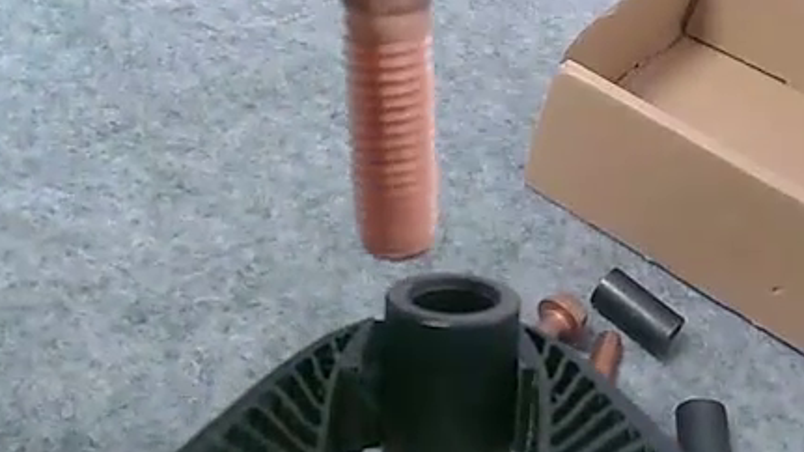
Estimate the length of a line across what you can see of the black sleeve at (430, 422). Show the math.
Actual size ~ 2.1 cm
Edge pixels: (376, 424), (518, 421)
Size in the image = sqrt((518 - 376)**2 + (424 - 421)**2) = 142 px
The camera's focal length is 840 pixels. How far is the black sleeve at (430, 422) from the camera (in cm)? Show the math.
Distance from the camera = focal length * actual size / size in the image = 840 * 2.1 / 142 = 12.4 cm
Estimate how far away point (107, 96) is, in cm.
36.5
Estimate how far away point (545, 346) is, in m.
0.123
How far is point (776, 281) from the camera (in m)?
0.327
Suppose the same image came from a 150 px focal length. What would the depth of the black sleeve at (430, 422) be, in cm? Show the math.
Distance from the camera = focal length * actual size / size in the image = 150 * 2.1 / 142 = 2.2 cm
